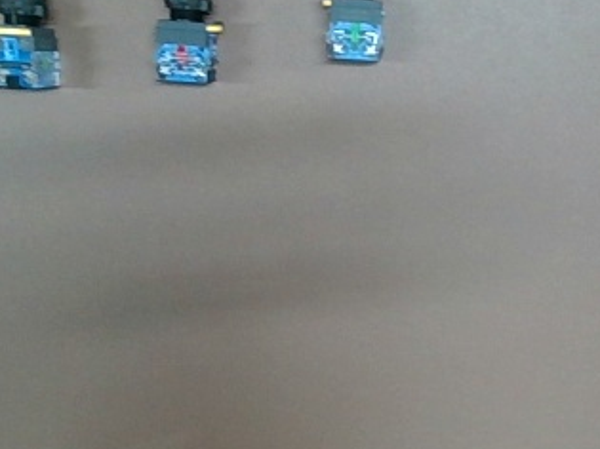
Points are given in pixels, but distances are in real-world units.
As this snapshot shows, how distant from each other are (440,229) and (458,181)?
0.036 metres

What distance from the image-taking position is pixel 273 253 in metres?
0.539

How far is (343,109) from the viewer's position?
509 mm

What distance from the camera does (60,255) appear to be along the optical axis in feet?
1.828

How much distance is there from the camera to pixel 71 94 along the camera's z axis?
20.84 inches

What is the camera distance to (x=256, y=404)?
1.861 feet

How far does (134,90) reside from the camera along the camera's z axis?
0.524 m

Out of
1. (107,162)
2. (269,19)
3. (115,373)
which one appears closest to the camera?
(269,19)

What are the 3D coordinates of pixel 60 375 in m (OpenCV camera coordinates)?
(-0.175, 0.112, 0.579)

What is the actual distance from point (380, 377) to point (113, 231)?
8.66 inches

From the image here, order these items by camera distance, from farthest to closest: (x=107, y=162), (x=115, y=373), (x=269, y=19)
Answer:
(x=115, y=373) > (x=107, y=162) > (x=269, y=19)

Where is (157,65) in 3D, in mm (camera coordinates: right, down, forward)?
(-90, -102, 492)

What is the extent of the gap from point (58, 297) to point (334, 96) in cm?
24.8

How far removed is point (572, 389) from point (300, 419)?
208mm

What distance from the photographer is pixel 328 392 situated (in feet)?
1.834

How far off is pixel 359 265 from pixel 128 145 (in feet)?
0.592

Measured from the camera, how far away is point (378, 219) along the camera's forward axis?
52.4cm

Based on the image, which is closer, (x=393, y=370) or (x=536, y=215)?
(x=536, y=215)

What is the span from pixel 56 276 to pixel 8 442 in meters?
0.140

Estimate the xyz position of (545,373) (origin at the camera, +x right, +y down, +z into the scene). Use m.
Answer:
(0.185, 0.113, 0.535)

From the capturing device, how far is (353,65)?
502 millimetres

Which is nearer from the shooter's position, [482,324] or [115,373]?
[482,324]
